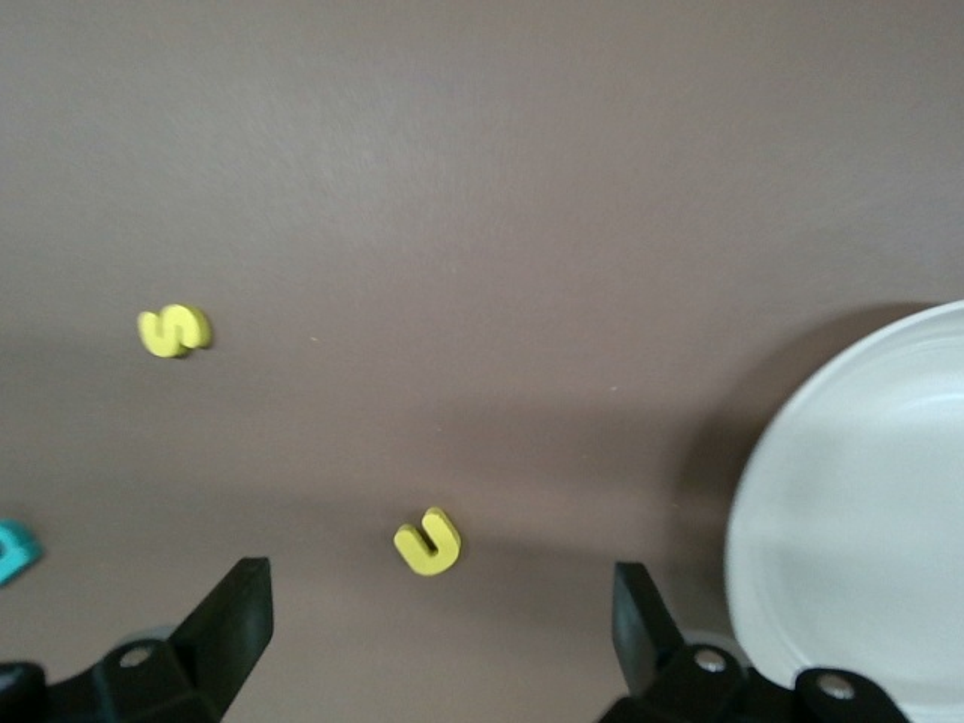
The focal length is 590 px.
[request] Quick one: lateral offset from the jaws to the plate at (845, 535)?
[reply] Right 160 mm.
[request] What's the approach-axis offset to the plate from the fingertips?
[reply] Approx. 72 mm.
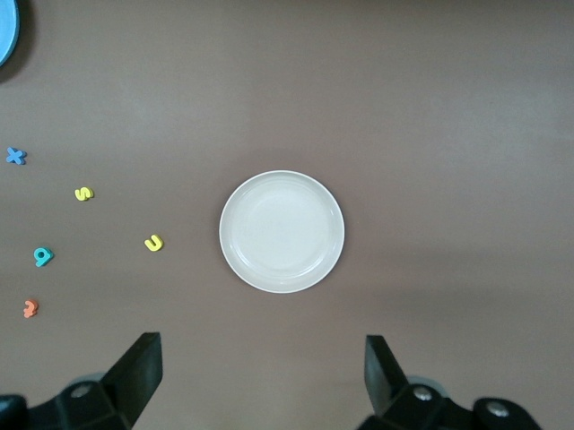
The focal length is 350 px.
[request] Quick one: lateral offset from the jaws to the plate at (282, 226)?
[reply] Right 3 mm.
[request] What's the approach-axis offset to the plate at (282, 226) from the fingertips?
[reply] Approx. 408 mm.
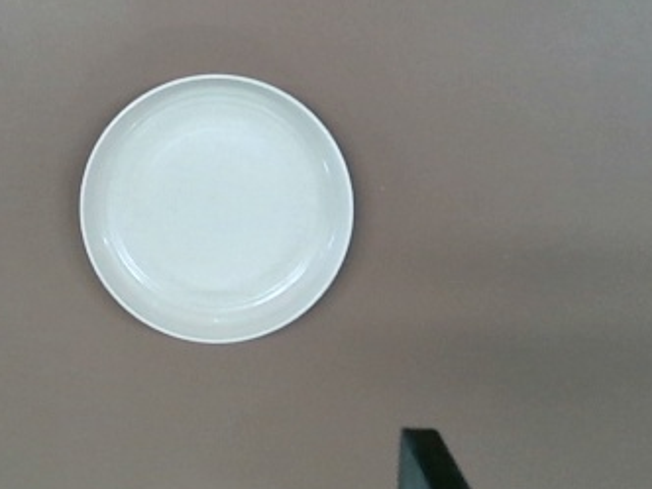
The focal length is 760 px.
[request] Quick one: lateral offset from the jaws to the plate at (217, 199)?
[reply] Right 3 mm.
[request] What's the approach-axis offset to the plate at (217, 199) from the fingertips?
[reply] Approx. 409 mm.
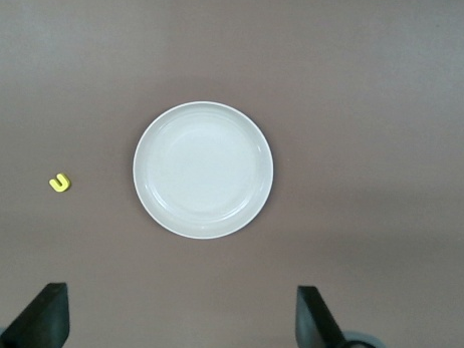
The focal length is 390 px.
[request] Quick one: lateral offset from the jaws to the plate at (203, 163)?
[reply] Right 3 mm.
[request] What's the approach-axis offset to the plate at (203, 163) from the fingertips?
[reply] Approx. 408 mm.
